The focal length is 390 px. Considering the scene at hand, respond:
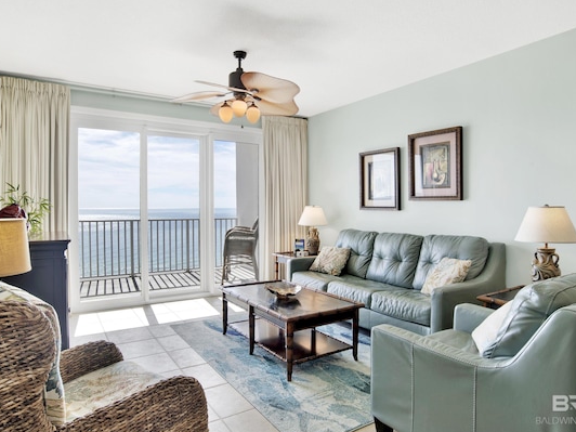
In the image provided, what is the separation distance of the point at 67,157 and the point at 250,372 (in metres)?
3.11

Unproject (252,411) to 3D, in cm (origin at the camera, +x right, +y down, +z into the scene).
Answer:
(-22, 119, 238)

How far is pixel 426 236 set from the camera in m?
4.05

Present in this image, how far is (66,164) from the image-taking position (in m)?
4.22

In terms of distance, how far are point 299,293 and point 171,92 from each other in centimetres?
287

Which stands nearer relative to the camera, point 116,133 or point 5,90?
point 5,90

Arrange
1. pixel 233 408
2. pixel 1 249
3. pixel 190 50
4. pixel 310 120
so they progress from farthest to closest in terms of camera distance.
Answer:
1. pixel 310 120
2. pixel 190 50
3. pixel 233 408
4. pixel 1 249

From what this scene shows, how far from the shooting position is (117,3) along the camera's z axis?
2548 mm

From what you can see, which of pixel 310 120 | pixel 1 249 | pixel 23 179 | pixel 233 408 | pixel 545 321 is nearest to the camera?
pixel 545 321

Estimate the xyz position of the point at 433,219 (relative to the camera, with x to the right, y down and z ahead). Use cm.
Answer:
(154, 3, 417)

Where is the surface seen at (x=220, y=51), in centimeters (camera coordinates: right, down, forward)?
(-59, -142, 334)

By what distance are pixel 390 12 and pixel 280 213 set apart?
11.2 feet

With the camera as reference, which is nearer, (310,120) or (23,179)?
(23,179)

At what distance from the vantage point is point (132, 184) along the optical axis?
479 cm

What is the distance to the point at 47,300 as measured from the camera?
2.72m

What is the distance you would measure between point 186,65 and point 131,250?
2663mm

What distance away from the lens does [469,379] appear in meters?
1.68

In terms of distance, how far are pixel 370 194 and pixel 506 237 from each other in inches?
66.2

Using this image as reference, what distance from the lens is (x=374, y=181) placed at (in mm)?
4801

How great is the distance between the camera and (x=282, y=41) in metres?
3.14

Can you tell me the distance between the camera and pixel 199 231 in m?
5.24

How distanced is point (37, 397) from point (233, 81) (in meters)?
2.60

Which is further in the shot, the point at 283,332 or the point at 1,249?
the point at 283,332
